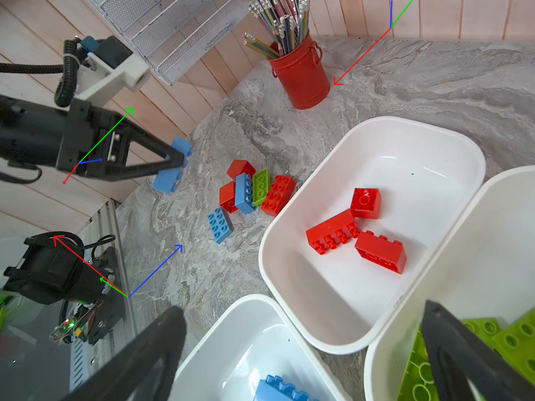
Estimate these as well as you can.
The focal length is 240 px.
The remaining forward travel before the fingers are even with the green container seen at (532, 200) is 0.129 m.
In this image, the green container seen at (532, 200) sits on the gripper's right.
